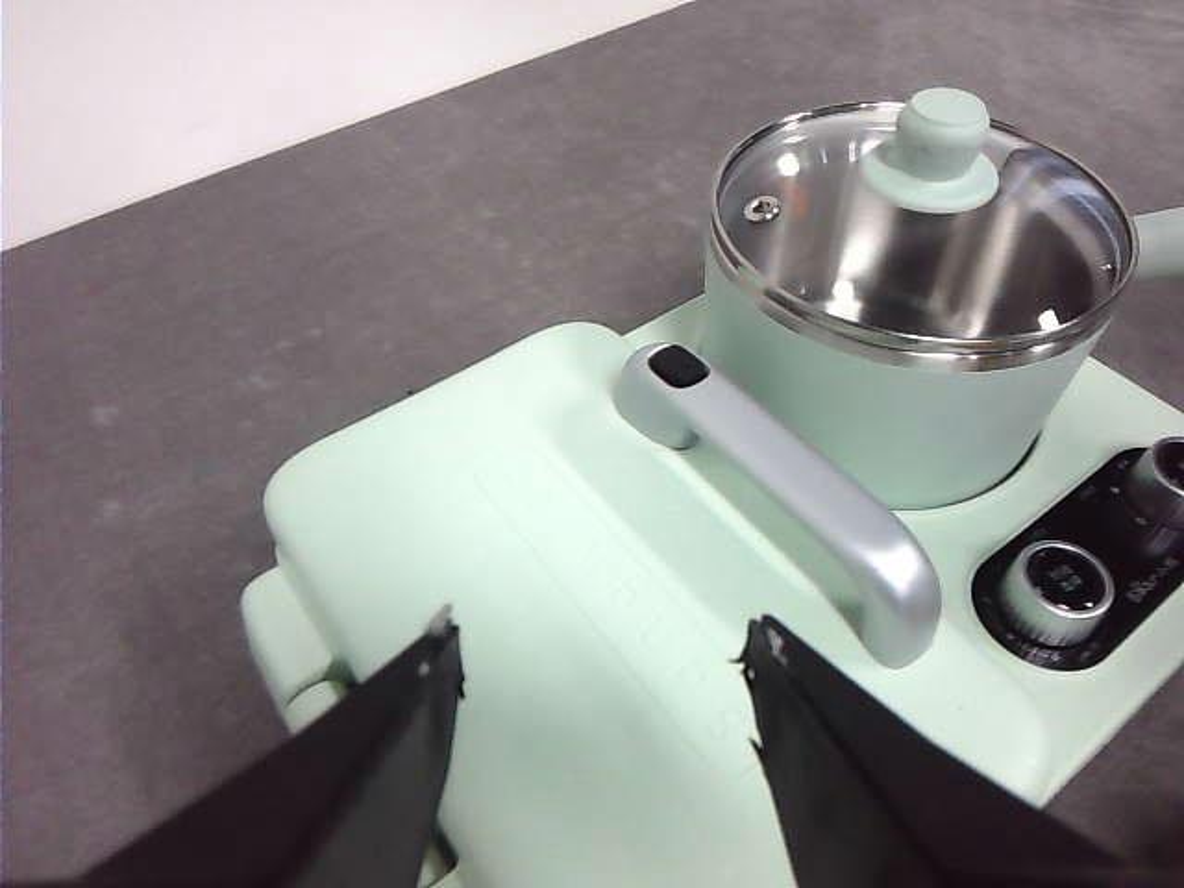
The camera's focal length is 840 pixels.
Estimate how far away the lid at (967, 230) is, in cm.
30.9
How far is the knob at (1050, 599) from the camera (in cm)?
29.9
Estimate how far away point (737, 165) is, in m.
0.345
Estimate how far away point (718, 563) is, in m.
0.287
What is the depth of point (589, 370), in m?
0.352
